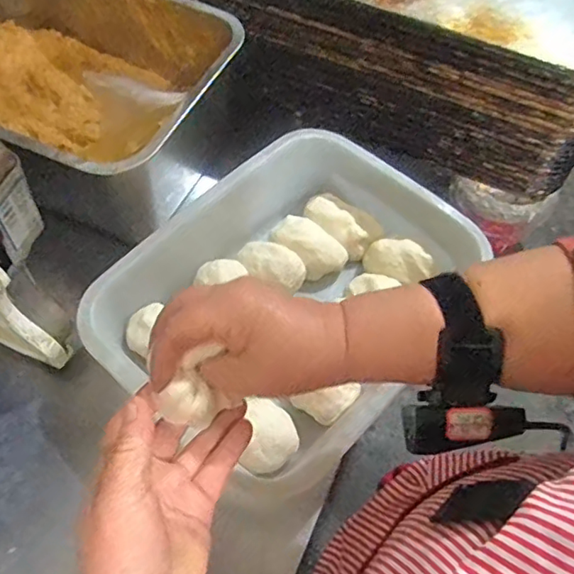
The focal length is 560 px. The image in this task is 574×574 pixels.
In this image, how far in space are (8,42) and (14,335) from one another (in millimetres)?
395

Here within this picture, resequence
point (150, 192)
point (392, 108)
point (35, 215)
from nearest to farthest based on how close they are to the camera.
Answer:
point (35, 215)
point (150, 192)
point (392, 108)

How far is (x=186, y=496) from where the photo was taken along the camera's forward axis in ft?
1.071

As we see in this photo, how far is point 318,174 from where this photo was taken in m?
0.639

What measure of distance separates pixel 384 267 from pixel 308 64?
26.2cm

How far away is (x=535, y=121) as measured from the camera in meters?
0.600

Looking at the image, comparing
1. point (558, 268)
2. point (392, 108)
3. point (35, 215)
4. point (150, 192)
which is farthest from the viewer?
point (392, 108)

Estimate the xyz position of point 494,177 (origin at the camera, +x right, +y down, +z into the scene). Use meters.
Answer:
(0.251, -0.132, 0.685)

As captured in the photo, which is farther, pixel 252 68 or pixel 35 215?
pixel 252 68

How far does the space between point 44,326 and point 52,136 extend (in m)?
0.270

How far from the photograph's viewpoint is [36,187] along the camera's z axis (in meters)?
0.620

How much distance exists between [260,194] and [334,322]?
320mm

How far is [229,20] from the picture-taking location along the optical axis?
0.612 metres

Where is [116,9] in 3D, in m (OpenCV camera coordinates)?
(-0.203, -0.329, 0.674)

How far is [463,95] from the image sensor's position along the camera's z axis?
610mm

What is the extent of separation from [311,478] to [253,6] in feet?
1.656

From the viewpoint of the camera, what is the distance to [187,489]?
33.0 cm

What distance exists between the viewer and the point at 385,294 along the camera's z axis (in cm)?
34.4

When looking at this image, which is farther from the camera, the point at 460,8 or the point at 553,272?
the point at 460,8

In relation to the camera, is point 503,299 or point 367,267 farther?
point 367,267

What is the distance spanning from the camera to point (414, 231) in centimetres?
61.2

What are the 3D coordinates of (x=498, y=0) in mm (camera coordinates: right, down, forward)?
(235, -319, 631)

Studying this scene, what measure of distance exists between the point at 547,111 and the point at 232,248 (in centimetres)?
35.9
